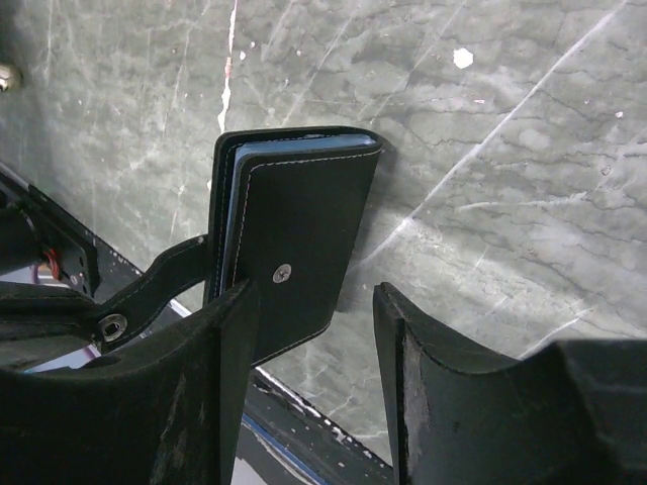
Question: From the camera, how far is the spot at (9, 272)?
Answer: Looks like 14.9 inches.

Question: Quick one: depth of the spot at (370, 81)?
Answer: That's 6.7 inches.

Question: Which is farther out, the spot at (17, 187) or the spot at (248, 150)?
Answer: The farther one is the spot at (17, 187).

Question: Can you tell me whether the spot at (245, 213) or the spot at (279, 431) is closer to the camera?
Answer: The spot at (245, 213).

